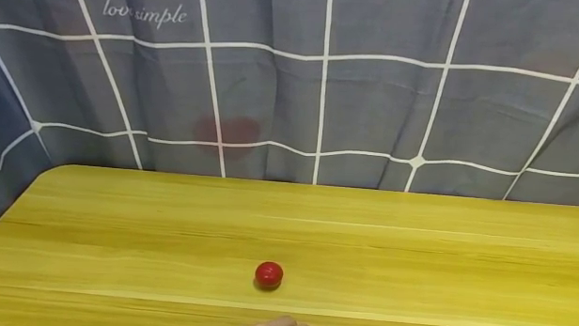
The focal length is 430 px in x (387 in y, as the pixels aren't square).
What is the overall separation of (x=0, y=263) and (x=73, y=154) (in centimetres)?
23.5

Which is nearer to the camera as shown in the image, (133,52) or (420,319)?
(420,319)

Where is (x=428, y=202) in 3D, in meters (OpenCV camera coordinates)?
(0.221, 0.069, 0.673)

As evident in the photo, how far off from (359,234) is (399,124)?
18.3cm

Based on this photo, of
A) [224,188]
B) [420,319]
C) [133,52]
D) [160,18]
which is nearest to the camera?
[420,319]

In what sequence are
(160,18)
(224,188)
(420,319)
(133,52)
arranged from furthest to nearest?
(224,188) → (133,52) → (160,18) → (420,319)

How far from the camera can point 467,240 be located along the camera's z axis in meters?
0.605

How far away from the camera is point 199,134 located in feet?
2.189

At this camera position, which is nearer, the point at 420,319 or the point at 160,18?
the point at 420,319

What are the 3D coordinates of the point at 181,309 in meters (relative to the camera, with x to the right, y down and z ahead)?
(-0.127, 0.193, 0.502)

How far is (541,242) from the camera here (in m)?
0.605

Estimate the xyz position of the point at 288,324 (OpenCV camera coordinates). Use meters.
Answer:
(-0.001, 0.170, 0.395)

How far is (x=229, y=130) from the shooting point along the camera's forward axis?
66.1 centimetres

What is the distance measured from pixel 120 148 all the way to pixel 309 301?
423 mm

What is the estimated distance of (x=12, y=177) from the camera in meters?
0.658

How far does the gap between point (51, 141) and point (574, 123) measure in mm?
777

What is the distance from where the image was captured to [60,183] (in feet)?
2.264

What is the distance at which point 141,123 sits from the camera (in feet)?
2.200

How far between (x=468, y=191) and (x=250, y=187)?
349mm

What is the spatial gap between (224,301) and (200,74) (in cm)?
32.7

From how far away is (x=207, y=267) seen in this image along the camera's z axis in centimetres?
55.2

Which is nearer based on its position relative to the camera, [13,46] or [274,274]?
[274,274]

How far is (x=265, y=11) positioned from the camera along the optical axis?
1.790ft
